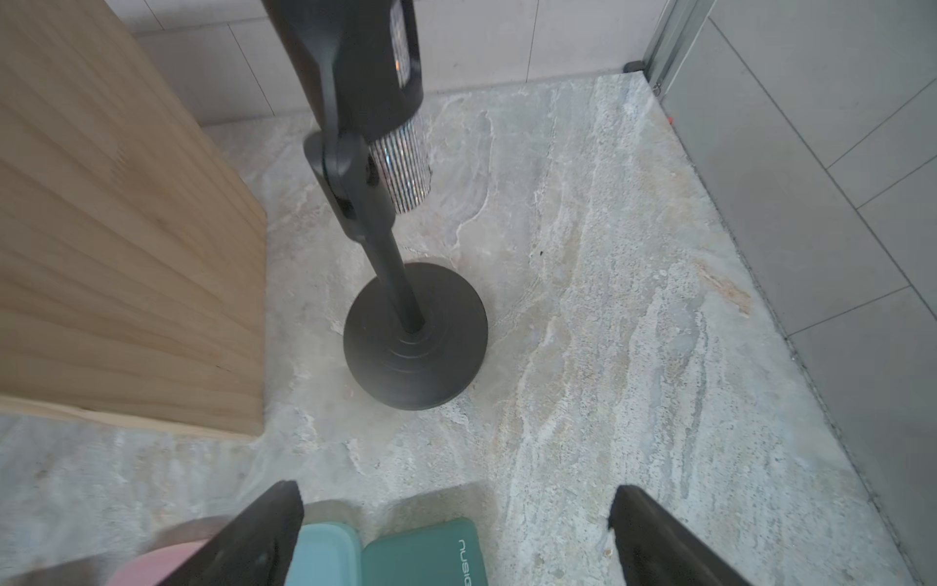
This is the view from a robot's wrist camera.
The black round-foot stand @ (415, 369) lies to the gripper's left.
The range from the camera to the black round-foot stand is 240 millimetres.
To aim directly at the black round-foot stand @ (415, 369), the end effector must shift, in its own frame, down.
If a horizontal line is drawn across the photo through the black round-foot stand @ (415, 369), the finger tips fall below it.
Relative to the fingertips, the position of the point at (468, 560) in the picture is lower.
